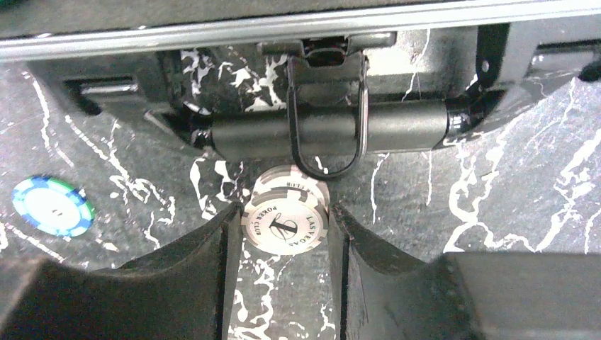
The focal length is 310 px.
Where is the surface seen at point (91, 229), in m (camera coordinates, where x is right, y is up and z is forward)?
(-0.123, -0.033, 0.179)

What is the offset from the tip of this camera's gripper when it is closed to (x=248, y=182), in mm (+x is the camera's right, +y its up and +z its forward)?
(-19, 13, 8)

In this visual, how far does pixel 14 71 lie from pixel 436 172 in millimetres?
194

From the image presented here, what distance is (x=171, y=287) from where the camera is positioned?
0.064m

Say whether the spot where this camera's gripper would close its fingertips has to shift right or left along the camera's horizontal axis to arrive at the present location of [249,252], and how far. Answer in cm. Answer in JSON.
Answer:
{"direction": "left", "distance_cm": 2.3}

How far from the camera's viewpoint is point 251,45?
121 mm

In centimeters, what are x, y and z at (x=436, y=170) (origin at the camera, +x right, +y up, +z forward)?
(6.6, 0.1, 15.0)

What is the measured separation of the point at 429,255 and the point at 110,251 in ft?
0.640

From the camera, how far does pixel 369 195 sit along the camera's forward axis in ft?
0.523

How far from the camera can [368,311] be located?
6.8 cm

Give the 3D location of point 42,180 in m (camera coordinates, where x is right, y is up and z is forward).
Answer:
(-0.134, -0.004, 0.158)

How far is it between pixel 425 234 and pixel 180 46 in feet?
0.510

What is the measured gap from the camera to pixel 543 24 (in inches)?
2.70

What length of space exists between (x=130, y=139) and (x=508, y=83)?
0.498 ft

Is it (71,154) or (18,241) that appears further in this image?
(18,241)

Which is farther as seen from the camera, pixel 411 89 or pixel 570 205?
pixel 570 205

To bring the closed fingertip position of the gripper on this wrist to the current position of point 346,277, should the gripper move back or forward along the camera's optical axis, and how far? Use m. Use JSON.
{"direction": "back", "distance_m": 0.053}

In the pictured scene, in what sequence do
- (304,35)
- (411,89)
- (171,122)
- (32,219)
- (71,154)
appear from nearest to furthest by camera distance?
(304,35) → (171,122) → (411,89) → (71,154) → (32,219)

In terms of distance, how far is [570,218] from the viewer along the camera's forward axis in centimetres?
16.4

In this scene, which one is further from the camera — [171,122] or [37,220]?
[37,220]

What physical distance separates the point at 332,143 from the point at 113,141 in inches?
4.18

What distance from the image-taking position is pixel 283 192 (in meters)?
0.137

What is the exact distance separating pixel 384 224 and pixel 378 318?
4.48 inches

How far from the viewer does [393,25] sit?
2.67 inches

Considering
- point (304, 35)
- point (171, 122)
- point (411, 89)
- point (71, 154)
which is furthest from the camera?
point (71, 154)

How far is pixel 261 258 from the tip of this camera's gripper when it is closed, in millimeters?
55

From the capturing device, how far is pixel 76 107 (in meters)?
0.086
